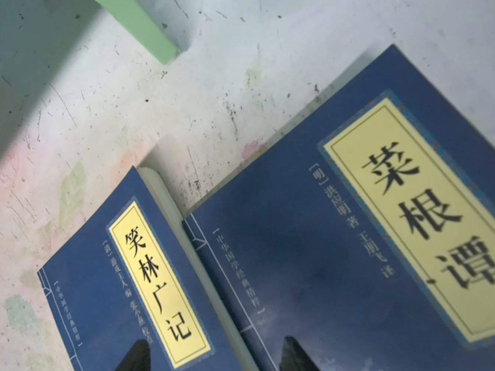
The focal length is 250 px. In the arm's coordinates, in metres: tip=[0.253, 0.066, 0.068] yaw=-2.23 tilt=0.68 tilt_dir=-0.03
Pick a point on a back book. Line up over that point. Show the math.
Back book: pixel (377, 244)
Going straight down, the gripper lands at: (243, 313)
Offset right in the picture ≈ 0.061 m
Offset up in the picture ≈ 0.036 m
Picture right, in the arm's axes = (cos(yaw), sin(yaw)) = (cos(-2.23), sin(-2.23)) = (-0.612, -0.790)
Picture up, in the arm's axes = (-sin(yaw), cos(yaw)) = (0.790, -0.612)
Move = offset right * picture right + offset up * picture up = 0.061 * (-0.612, -0.790) + 0.036 * (0.790, -0.612) = (-0.009, -0.070) m
Target = tip + move = (0.253, 0.066) + (-0.009, -0.070) = (0.244, -0.004) m
Length of the move = sqrt((-0.009)^2 + (-0.070)^2) = 0.071 m
Lined up before moving (within 0.02 m)? 0.071 >= 0.02, so no
